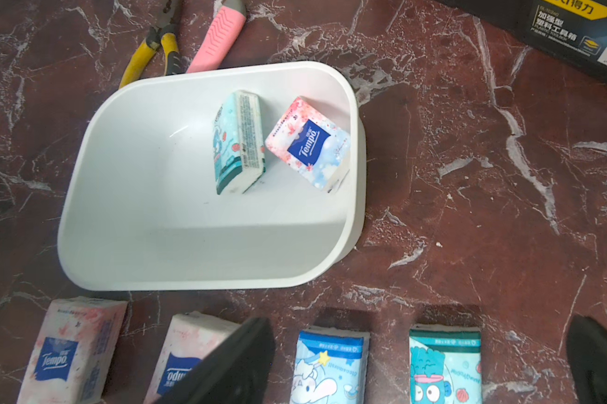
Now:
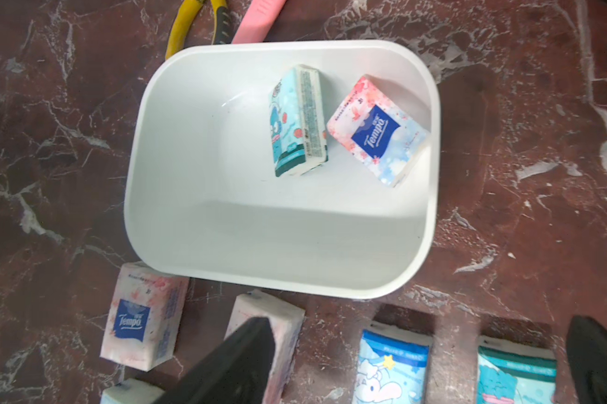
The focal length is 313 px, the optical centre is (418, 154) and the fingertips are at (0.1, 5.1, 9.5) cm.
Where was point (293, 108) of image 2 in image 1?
[232, 127]
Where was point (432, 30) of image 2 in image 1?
[361, 59]
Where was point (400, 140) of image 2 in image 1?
[330, 148]
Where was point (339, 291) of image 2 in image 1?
[267, 282]
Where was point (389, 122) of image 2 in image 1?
[320, 133]
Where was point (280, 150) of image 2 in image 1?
[220, 167]
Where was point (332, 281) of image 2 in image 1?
[263, 276]
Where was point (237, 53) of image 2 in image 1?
[182, 82]
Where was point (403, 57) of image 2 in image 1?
[328, 74]
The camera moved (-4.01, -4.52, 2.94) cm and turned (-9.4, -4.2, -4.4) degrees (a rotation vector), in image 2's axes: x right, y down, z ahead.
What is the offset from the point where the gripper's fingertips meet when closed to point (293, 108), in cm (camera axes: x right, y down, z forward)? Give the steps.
Match in image 1: (232, 127)
Lens distortion: small
Corrected for the turn = (232, 127) rotated by (9.4, 4.2, 4.4) degrees = (261, 63)
Disparity in y = 63 - 108 = -45 px
Pixels from centre = 63 - 154 = -91 px
Depth = (focal length * move down - pixels from centre * move ahead) / disparity = (313 * (-4.52) - (-91) * 2.94) / (-45) = (-1414.76 - (-267.54)) / (-45) = -1147.22 / (-45) = 25.5 cm
Right of the camera ~ -10.1 cm
Down from the camera ~ -3.4 cm
From the fingertips = (right, down, depth) - fingertips = (-10.1, -3.4, 25.5) - (0.1, 5.1, 9.5) = (-10.2, -8.5, 16.0) cm
Between the fingers? no
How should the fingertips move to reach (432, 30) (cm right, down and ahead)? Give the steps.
Match in image 1: (361, 59)
Lens distortion: small
Corrected for the turn = (361, 59) rotated by (9.4, 4.2, 4.4) degrees = (391, -3)
Disparity in x = 391 - 432 = -41 px
Pixels from centre = 391 - 418 = -27 px
Depth = (focal length * move right - pixels from centre * move ahead) / disparity = (313 * (-4.01) - (-27) * 2.94) / (-41) = (-1255.13 - (-79.38)) / (-41) = -1175.75 / (-41) = 28.7 cm
Right of the camera ~ 1.3 cm
Down from the camera ~ -10.6 cm
From the fingertips = (right, down, depth) - fingertips = (1.3, -10.6, 28.7) - (0.1, 5.1, 9.5) = (1.2, -15.7, 19.2) cm
Between the fingers? no
